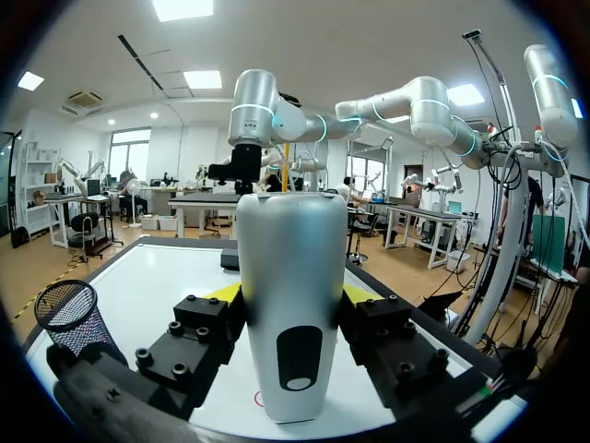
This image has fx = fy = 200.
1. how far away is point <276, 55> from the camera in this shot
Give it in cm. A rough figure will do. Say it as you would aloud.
one hundred eighty-nine centimetres
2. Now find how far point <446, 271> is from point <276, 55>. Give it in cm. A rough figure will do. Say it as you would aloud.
three hundred seventy-six centimetres
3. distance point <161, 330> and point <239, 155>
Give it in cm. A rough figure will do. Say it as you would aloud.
thirty-five centimetres
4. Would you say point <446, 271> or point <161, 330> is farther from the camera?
point <446, 271>
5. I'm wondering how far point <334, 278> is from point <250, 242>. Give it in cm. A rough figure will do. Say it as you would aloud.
four centimetres
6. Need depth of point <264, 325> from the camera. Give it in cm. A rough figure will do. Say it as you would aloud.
eight centimetres
